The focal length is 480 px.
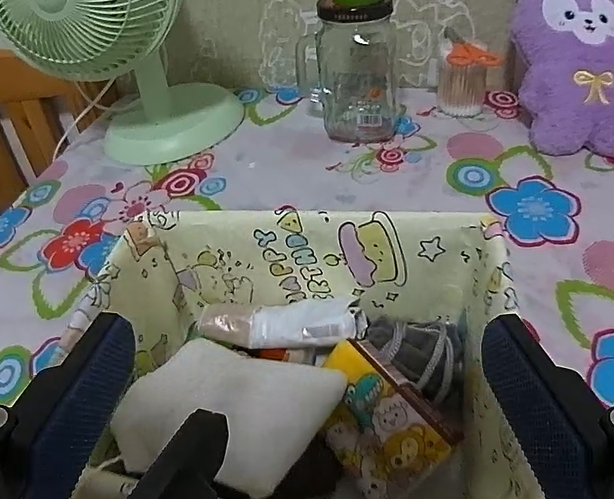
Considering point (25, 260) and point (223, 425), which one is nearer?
point (223, 425)

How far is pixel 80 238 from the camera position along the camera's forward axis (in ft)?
1.321

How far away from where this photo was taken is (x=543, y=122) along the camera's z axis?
40.7 centimetres

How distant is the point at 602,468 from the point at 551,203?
34.8 cm

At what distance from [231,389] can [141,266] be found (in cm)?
8.8

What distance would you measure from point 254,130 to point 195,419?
1.453 feet

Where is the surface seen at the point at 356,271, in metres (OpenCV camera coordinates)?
(0.026, 0.012, 0.250)

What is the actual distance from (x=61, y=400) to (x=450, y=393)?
0.200 metres

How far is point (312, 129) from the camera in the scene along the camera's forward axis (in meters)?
0.497

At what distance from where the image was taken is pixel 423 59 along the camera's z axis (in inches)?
20.82

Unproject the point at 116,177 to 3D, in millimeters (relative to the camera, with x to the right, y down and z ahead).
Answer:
(-202, -72, 473)

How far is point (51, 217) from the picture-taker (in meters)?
0.432

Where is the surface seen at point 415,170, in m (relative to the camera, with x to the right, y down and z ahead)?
(0.099, -0.072, 0.424)

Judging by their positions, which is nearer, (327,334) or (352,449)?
(352,449)

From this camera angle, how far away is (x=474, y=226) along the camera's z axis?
8.80 inches

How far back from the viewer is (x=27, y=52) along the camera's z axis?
0.378 meters

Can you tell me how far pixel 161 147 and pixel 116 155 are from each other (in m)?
0.066

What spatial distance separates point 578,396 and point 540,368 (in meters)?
0.012

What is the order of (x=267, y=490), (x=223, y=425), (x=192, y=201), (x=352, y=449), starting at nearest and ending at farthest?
(x=223, y=425) < (x=267, y=490) < (x=352, y=449) < (x=192, y=201)

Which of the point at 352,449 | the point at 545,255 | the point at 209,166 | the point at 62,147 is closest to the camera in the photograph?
the point at 352,449

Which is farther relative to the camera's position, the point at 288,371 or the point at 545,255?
the point at 545,255

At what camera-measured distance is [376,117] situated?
1.434ft

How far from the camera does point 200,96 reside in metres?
0.545
